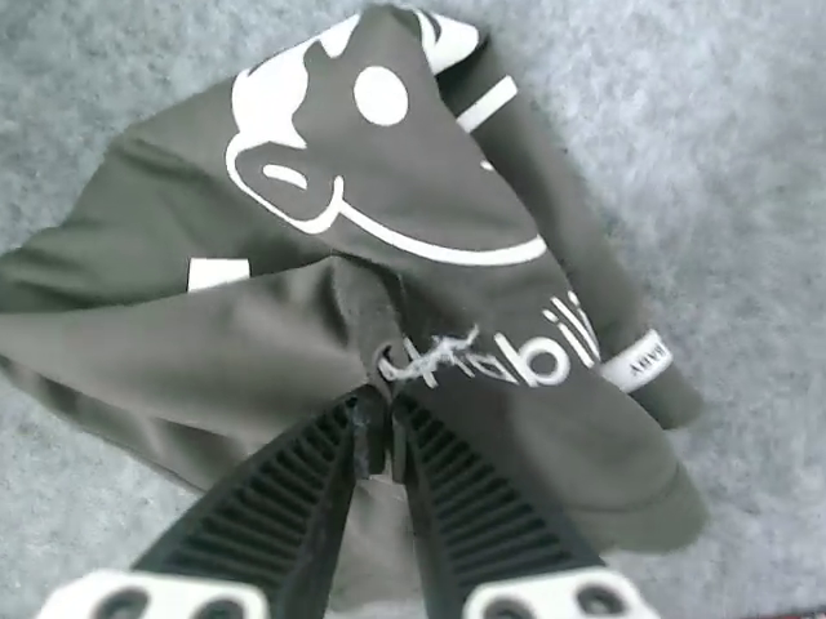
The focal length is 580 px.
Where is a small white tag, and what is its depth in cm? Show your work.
Position in the image: (647, 357)
Opposite edges: (627, 350), (649, 380)
Apparent size = sqrt((649 - 627)^2 + (380 - 350)^2) = 37 px
True size: about 1.0 cm
Distance from the camera = focal length * true size / apparent size = 580 * 1.0 / 37 = 15.7 cm
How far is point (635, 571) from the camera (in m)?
0.229
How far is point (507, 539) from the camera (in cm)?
8.7
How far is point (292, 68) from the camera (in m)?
0.133
